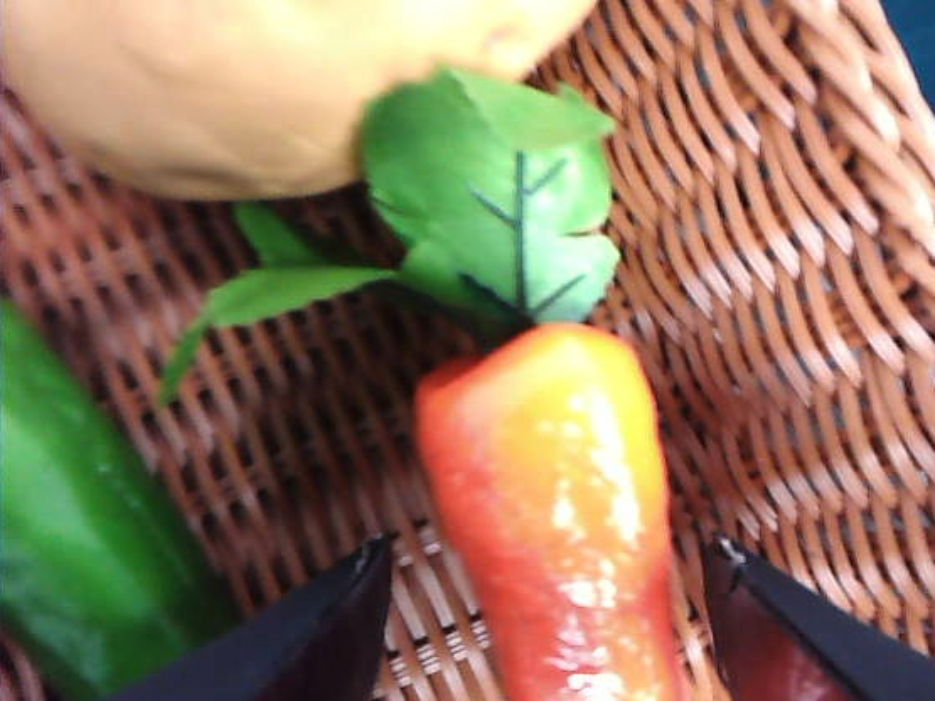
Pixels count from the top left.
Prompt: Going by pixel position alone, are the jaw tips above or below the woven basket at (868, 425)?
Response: below

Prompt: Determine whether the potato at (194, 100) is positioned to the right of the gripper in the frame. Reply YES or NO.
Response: NO

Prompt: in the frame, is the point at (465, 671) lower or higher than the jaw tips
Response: lower

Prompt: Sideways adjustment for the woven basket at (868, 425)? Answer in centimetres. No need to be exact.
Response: right 6 cm

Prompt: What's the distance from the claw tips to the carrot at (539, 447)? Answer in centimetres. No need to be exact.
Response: ~3 cm

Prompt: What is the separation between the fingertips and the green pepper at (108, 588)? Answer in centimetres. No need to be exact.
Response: ~7 cm

